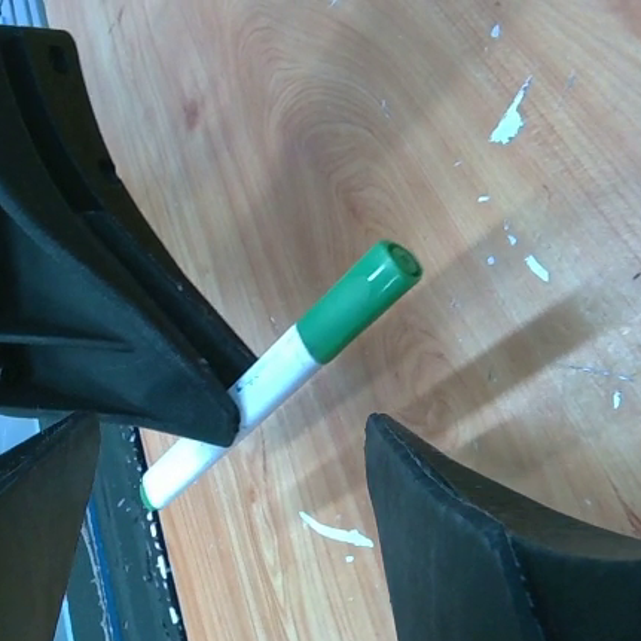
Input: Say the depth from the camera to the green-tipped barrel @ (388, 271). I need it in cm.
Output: about 11.9 cm
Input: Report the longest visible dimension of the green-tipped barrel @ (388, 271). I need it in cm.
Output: about 3.1 cm
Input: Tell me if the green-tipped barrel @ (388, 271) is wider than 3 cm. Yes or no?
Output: no
